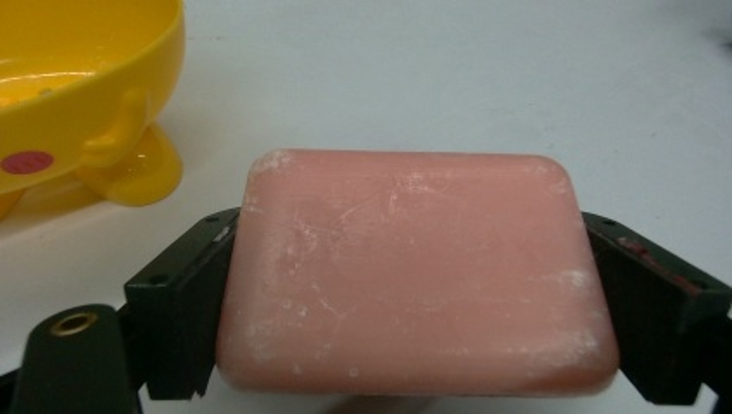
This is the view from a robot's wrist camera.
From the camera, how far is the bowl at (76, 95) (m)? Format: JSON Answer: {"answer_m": 0.087}
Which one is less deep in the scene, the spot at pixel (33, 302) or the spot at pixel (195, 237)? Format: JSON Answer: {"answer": "spot at pixel (195, 237)"}
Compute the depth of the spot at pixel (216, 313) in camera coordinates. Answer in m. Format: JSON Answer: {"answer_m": 0.075}
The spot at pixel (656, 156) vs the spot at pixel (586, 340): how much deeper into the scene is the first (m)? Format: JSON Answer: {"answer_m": 0.100}
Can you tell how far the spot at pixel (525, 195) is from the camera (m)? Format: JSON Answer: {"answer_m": 0.082}
